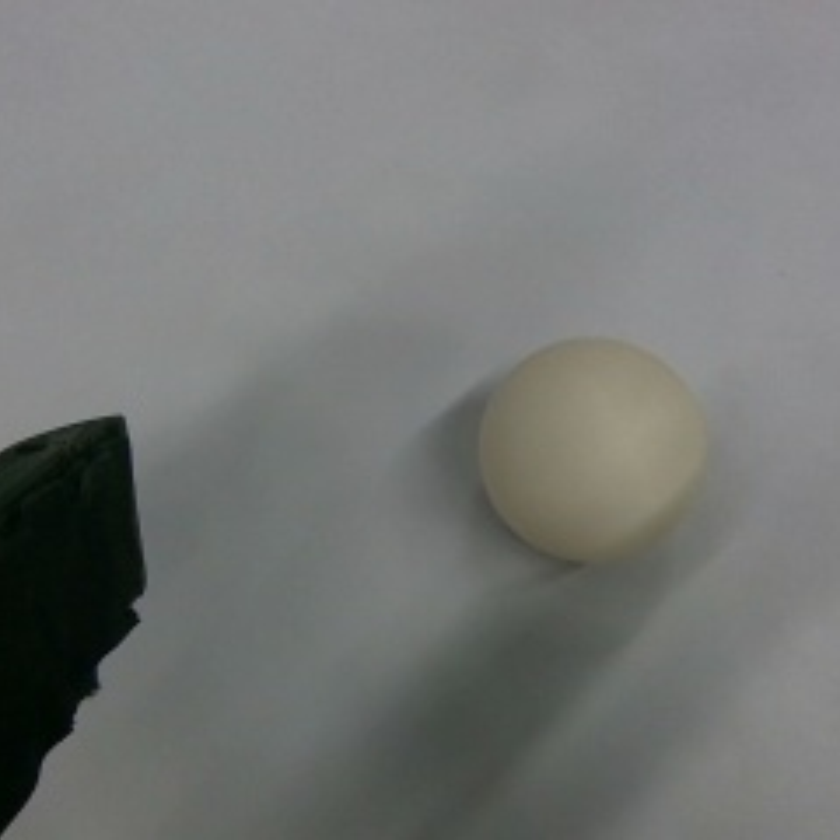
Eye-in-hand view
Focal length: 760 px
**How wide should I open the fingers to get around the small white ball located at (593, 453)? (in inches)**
1.5 in

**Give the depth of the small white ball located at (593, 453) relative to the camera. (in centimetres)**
12.2 cm

